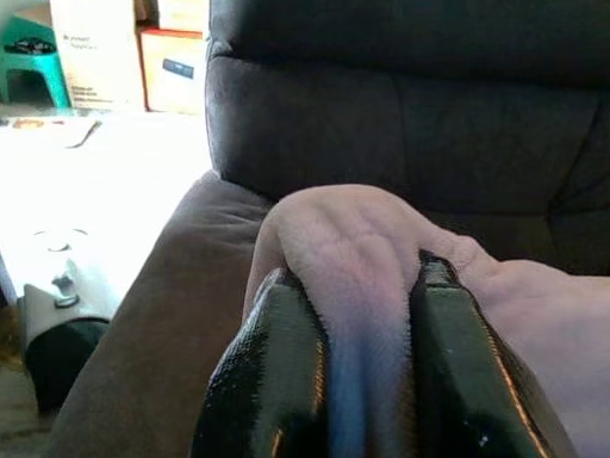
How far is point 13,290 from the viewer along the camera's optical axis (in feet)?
3.383

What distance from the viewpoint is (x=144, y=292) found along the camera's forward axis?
1.633 ft

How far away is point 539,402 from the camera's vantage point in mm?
57

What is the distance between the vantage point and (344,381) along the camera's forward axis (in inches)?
2.57

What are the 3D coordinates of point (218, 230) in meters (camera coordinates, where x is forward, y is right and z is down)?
(0.597, -0.106, 0.002)

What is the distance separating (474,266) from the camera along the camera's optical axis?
11.2cm

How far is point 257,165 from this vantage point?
26.45 inches

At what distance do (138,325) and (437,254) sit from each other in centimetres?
40.6

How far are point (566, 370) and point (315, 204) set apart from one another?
5.9cm

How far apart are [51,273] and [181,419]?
75.1 cm

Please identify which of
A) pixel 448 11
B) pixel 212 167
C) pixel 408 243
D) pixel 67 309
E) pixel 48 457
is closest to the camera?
pixel 408 243

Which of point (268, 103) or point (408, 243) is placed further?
point (268, 103)

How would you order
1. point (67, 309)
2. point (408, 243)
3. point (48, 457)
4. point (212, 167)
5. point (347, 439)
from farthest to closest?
point (67, 309) → point (212, 167) → point (48, 457) → point (408, 243) → point (347, 439)

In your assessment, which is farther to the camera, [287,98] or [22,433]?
[22,433]

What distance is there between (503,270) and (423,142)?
57.3 cm

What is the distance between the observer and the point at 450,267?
88 mm

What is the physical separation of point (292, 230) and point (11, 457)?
105.0cm

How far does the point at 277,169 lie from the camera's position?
0.666m

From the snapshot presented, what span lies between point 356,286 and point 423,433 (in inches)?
0.88

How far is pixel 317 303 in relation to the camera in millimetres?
71

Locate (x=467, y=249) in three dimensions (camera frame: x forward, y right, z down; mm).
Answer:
(112, 39, 5)

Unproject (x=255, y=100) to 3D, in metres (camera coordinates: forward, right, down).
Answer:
(0.658, -0.067, -0.174)

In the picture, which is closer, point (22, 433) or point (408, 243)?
point (408, 243)
